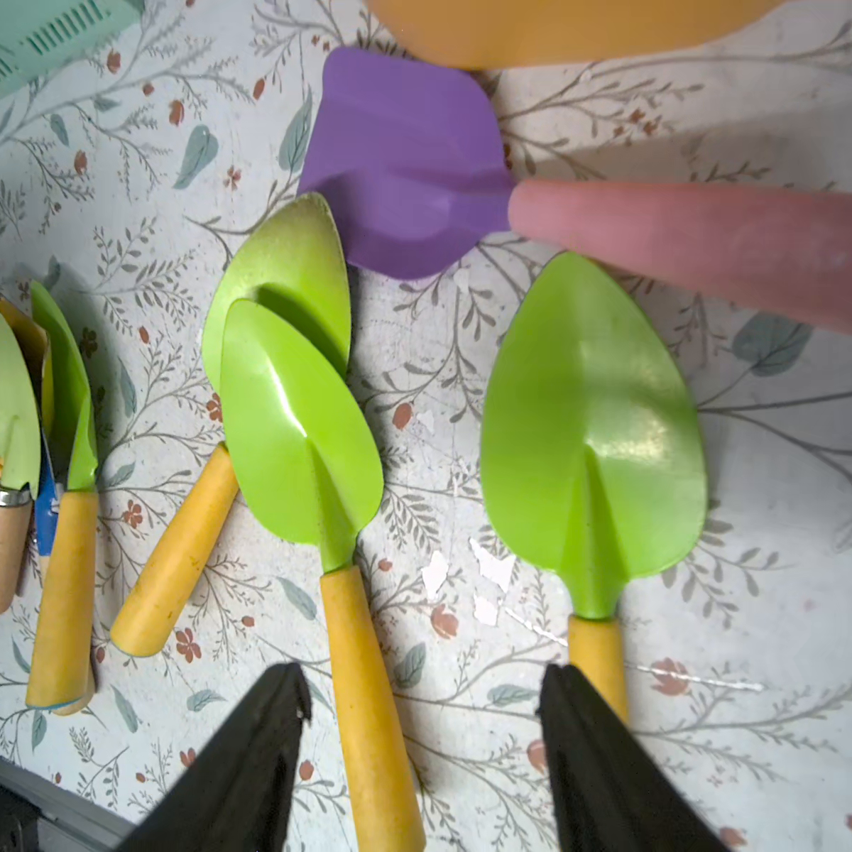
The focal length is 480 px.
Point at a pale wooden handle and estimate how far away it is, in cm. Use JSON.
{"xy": [4, 527], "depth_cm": 29.2}
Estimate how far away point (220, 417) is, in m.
0.240
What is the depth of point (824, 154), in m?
0.136
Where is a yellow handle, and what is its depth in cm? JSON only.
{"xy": [388, 821], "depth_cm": 17.9}
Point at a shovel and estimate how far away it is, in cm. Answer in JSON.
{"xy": [591, 441], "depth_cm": 16.4}
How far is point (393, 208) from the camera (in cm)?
18.9
